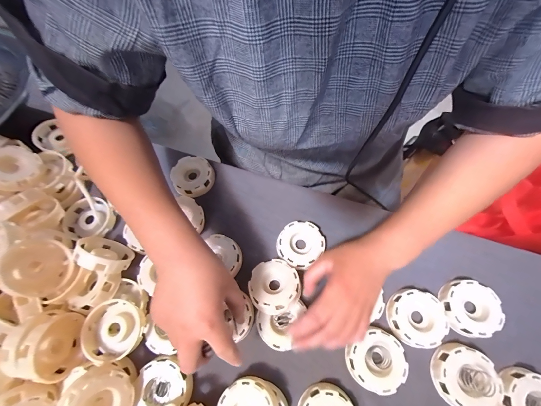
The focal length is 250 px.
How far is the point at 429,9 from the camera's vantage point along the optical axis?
0.570ft

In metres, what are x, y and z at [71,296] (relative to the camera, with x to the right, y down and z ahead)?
(-0.250, 0.117, 0.310)

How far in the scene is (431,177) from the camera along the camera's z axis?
0.927 feet

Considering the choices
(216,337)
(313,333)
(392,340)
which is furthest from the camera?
(392,340)

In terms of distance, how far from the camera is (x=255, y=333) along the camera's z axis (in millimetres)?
319

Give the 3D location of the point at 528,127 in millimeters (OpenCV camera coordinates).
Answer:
(241, -70, 231)

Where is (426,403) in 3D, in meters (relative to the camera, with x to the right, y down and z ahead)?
(0.181, 0.233, 0.287)

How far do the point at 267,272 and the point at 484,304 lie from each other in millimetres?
277

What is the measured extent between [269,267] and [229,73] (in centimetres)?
23.3

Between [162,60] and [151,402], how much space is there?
37.1 centimetres

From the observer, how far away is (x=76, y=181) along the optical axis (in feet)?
1.290

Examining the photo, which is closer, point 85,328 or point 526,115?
point 526,115

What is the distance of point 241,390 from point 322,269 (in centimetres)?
16.1

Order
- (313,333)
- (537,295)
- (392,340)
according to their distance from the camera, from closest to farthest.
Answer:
1. (313,333)
2. (392,340)
3. (537,295)

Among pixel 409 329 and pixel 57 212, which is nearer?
pixel 409 329

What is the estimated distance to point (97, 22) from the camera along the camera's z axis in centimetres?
18.0

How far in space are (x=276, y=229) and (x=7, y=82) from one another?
70.5 centimetres

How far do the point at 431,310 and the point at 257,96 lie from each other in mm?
327

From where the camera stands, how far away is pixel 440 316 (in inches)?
12.01

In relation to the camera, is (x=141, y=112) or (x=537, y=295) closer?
(x=141, y=112)

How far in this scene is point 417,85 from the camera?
0.219 meters

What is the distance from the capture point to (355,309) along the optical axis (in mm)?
257

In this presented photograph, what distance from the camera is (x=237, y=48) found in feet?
0.641
